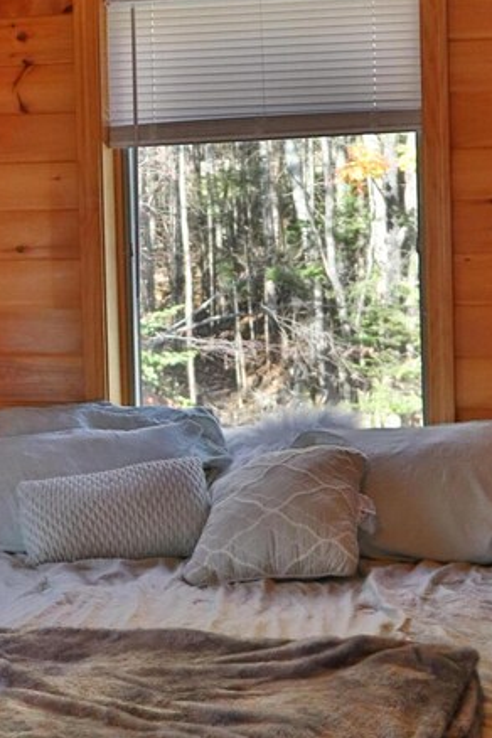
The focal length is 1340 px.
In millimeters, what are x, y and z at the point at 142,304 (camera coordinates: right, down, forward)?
(-287, -180, 3709)

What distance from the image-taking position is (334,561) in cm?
292

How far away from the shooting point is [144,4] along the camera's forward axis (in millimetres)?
3536

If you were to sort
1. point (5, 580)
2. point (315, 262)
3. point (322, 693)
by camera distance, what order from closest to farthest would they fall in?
point (322, 693)
point (5, 580)
point (315, 262)

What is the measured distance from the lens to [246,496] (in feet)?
9.96

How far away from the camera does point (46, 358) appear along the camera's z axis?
145 inches

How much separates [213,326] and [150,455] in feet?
1.63

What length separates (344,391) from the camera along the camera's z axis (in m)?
3.57

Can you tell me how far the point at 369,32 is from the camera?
11.2ft

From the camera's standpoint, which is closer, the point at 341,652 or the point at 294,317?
the point at 341,652

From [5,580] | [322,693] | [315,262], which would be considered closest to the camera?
[322,693]

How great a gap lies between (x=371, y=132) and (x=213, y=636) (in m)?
1.52

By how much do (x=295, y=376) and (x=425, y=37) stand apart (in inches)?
37.4

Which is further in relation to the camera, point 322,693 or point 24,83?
point 24,83

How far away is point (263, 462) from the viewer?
10.3 ft

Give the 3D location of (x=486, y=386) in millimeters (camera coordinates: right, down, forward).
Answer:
(606, 42, 3421)

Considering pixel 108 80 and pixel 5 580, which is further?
pixel 108 80

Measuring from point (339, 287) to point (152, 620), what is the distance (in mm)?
1184

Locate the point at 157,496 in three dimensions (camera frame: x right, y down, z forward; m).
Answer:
(-0.20, 0.29, 3.14)

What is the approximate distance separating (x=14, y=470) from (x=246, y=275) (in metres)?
0.81

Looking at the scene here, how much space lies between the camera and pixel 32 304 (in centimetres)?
367

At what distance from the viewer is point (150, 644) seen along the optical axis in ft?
8.00

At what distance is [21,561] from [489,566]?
106cm
